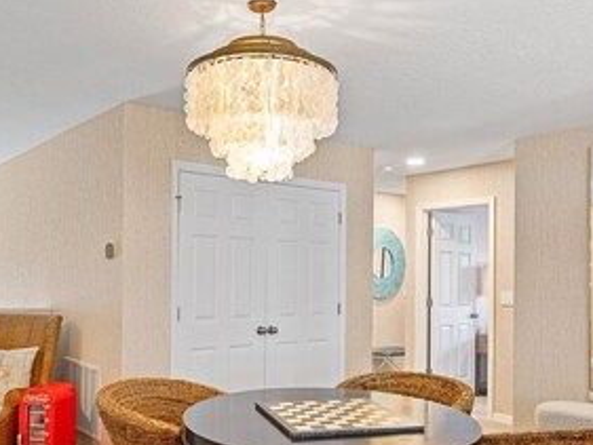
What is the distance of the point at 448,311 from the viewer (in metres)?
7.28

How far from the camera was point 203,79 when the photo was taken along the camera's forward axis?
99.5 inches

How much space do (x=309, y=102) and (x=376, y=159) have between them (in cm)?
360

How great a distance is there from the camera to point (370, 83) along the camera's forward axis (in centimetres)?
385

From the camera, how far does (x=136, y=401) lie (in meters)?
2.95

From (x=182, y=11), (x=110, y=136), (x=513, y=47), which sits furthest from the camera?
(x=110, y=136)

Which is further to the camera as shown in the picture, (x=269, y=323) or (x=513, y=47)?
(x=269, y=323)

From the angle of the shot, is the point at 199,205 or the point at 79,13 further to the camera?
the point at 199,205

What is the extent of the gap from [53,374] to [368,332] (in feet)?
8.34

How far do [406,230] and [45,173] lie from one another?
12.5 ft

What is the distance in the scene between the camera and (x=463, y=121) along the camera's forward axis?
4763mm

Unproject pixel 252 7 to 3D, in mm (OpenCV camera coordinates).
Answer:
(-188, -852, 2747)

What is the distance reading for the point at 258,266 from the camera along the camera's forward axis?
4.79m

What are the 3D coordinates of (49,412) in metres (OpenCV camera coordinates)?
(-1.50, 1.15, 3.80)

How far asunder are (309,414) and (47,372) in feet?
8.57

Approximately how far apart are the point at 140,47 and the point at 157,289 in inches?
64.1

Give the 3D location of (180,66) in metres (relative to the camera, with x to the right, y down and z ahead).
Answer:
(-0.62, -0.80, 3.50)

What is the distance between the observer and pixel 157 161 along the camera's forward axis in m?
4.31

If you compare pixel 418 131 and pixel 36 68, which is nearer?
pixel 36 68

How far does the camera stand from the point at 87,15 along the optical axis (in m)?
2.84

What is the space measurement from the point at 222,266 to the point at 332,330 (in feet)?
3.84

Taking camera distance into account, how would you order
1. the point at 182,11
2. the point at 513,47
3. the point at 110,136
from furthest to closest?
1. the point at 110,136
2. the point at 513,47
3. the point at 182,11

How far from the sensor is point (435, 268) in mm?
7116
